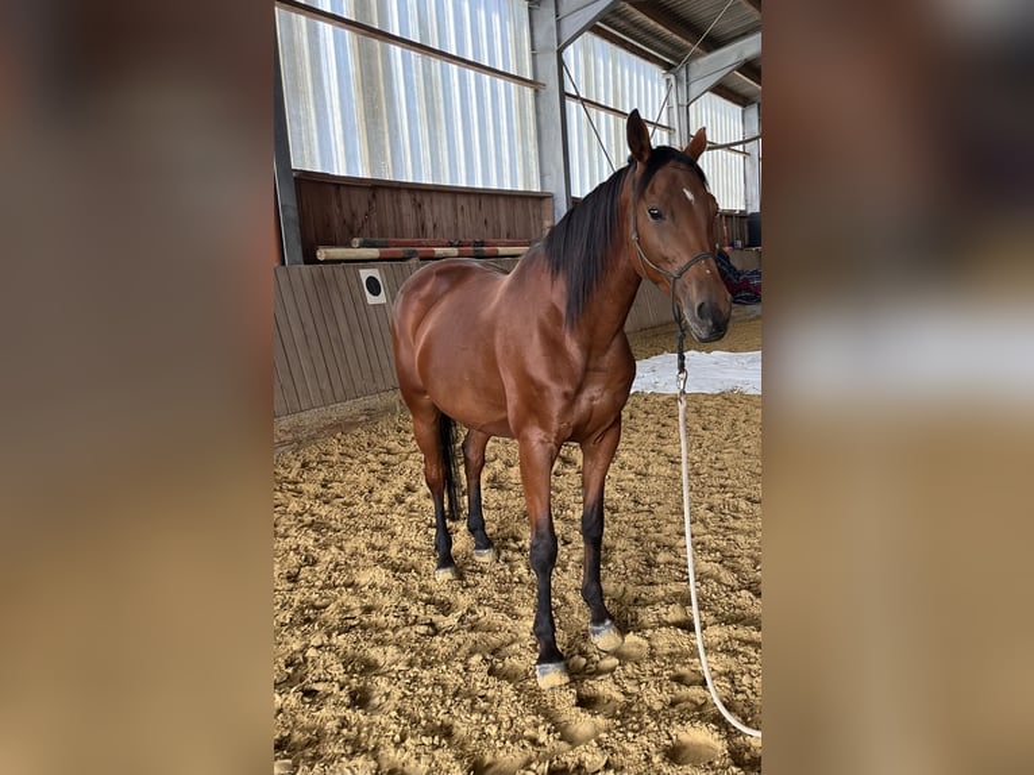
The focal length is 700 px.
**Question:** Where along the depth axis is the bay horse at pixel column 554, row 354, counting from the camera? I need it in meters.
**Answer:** ~3.043 m

